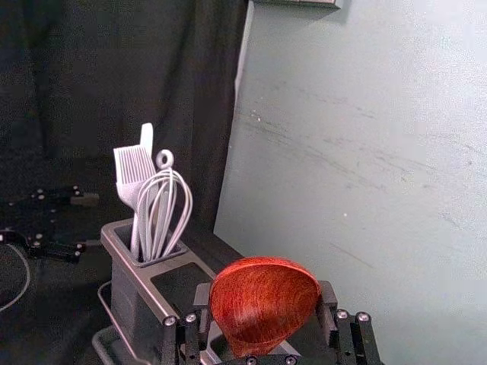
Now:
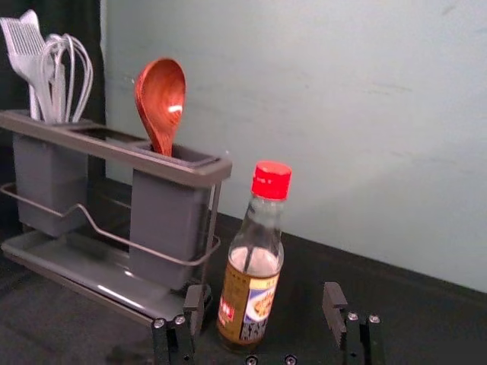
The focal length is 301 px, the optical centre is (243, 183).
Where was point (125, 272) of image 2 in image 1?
out of view
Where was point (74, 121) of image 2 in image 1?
[166, 252]
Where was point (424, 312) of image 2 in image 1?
out of view
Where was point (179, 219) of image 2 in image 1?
out of view
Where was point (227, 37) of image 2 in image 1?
[370, 88]
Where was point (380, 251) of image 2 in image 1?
out of view
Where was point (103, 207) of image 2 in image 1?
hidden
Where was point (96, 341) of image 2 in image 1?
out of view
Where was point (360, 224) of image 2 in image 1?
out of view
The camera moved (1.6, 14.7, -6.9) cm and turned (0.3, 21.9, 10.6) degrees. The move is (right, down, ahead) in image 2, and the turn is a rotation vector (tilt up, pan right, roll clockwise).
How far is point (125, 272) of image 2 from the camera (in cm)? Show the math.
Same point in image 1: out of view, so can't triangulate
Depth by eye ~ 33.0 cm
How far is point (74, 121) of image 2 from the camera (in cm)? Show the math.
Same point in image 1: (166, 252)
Lens distortion: small
Without the rotation = (166, 252) rotated by (-0.3, -21.9, -10.6) degrees = (42, 294)
Disparity in y = 294 - 121 = 173 px
Pixels from centre = 294 - 183 = 111 px
Depth = (focal length * move down - pixels from centre * move ahead) / disparity = (301 * 14.7 - 111 * (-6.9)) / 173 = (4424.7 - (-765.9)) / 173 = 5190.6 / 173 = 30.0 cm
